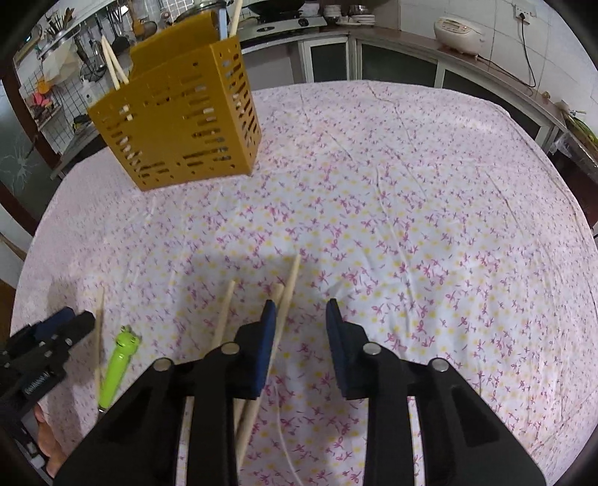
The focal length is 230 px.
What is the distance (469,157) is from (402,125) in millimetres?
91

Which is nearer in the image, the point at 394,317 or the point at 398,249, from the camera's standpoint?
the point at 394,317

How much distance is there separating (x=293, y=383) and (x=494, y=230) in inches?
7.94

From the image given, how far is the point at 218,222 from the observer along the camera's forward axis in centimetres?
18.6

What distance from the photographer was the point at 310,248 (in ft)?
0.533

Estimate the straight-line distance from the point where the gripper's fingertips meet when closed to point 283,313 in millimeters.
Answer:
18

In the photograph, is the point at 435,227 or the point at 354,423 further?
the point at 435,227

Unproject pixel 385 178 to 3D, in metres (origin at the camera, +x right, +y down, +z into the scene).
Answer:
(0.077, -0.060, 0.190)

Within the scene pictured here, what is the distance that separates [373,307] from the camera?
135 mm

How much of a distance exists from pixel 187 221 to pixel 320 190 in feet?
0.399

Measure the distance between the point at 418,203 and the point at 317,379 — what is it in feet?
0.503

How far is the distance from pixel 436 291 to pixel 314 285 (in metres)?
0.085

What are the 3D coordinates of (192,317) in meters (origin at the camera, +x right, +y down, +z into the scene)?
(-0.076, 0.051, 0.145)

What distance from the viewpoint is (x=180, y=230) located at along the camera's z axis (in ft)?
0.611

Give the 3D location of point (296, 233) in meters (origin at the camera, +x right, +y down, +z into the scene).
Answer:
(-0.003, -0.009, 0.171)

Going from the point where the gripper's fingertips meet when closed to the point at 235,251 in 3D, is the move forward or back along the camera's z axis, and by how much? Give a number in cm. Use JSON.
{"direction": "forward", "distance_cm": 4.0}

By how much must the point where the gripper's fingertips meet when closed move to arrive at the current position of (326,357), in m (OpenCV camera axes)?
(0.015, 0.030, -0.005)

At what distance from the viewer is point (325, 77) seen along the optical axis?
0.982 meters

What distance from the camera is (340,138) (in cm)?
22.6

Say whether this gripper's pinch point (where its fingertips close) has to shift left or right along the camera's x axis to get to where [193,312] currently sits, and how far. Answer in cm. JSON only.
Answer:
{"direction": "left", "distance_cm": 7.7}

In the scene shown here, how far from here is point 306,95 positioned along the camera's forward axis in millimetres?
291

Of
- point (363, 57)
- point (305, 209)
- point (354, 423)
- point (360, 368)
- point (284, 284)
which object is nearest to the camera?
point (360, 368)

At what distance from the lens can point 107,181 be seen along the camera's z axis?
0.847 ft

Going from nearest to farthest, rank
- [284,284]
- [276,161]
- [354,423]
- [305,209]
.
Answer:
1. [354,423]
2. [284,284]
3. [305,209]
4. [276,161]

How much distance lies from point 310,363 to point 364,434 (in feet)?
0.190

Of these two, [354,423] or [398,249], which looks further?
[398,249]

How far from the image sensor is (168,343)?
136 millimetres
